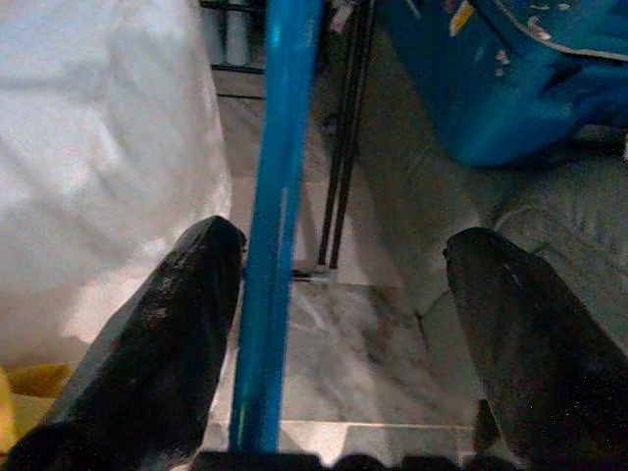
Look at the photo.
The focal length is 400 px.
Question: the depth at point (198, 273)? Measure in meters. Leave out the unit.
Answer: 0.073

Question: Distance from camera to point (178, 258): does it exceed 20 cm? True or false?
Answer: False.

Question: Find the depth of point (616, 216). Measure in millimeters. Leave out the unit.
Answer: 371

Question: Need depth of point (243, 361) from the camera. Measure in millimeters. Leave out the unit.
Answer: 81

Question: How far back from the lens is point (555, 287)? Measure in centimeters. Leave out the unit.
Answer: 7.0

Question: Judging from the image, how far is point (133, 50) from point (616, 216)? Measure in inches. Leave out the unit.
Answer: 16.6

